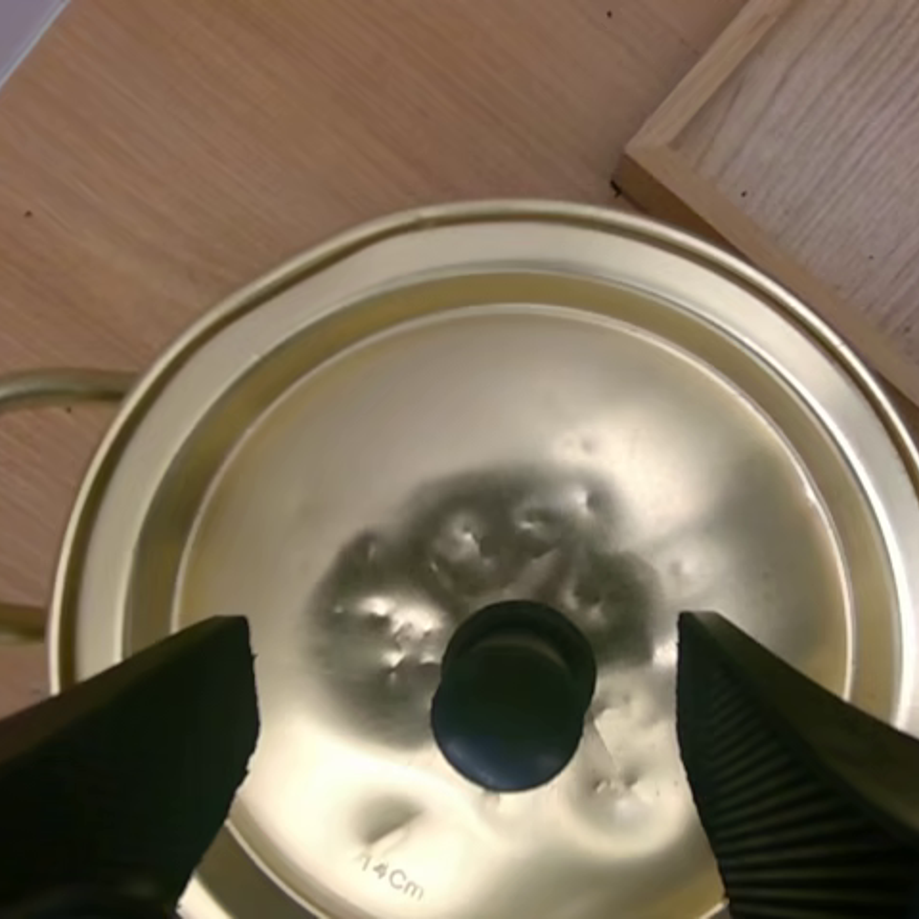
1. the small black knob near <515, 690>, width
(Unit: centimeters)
Around 2.3 cm across.
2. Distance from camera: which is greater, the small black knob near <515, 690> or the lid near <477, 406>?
It's the lid.
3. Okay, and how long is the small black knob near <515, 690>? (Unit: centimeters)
3.3 cm end to end.
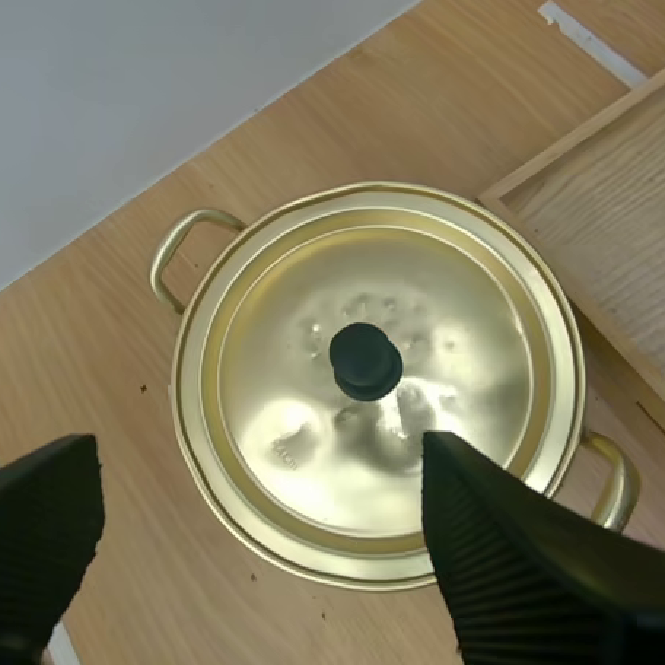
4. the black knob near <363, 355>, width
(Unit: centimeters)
Around 2.5 cm across.
